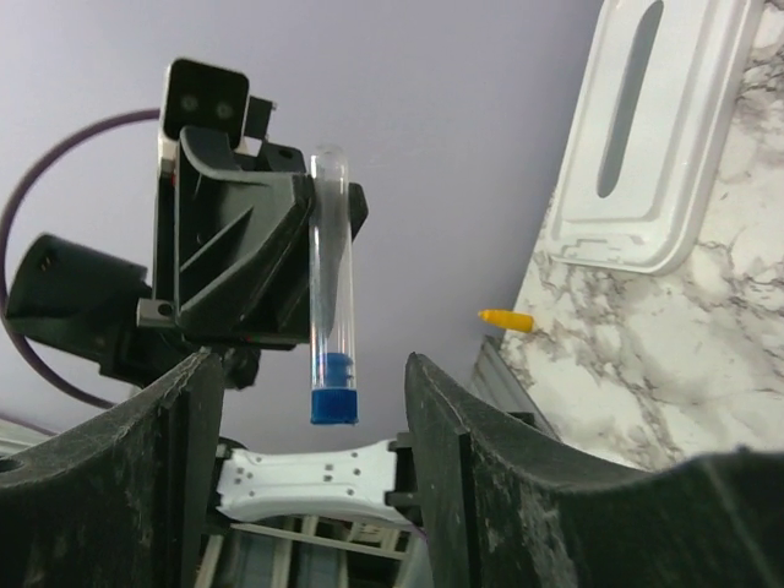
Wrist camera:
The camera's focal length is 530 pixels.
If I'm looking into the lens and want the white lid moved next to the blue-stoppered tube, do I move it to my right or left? right
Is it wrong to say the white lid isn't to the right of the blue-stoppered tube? yes
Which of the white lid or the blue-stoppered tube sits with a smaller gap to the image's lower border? the blue-stoppered tube
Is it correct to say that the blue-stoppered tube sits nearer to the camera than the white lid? yes
